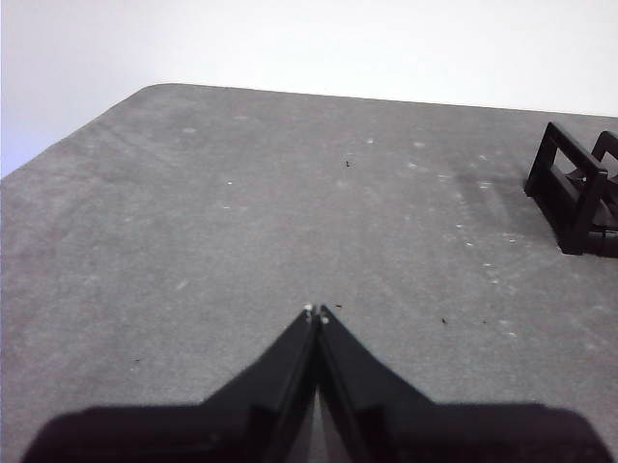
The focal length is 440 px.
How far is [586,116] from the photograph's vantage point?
723mm

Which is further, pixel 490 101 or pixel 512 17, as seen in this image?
pixel 490 101

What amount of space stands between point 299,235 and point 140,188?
0.568ft

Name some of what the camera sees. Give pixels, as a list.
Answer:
- rack (579, 188)

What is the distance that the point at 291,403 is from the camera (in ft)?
0.28

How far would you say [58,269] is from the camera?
32.4cm

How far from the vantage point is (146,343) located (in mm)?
270

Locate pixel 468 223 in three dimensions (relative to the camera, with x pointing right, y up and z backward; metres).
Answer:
(0.144, 0.009, -0.414)

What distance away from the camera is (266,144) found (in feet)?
1.78

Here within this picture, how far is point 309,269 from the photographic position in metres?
0.34

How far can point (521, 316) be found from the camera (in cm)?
31.0

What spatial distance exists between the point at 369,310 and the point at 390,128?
37.5 centimetres

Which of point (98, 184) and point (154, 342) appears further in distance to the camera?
point (98, 184)

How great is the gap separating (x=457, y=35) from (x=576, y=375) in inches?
22.53

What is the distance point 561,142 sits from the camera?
420 millimetres

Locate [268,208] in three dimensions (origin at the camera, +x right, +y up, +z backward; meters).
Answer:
(-0.044, 0.022, -0.413)

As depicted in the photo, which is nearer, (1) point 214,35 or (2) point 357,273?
(2) point 357,273

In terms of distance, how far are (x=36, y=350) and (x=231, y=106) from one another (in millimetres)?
474
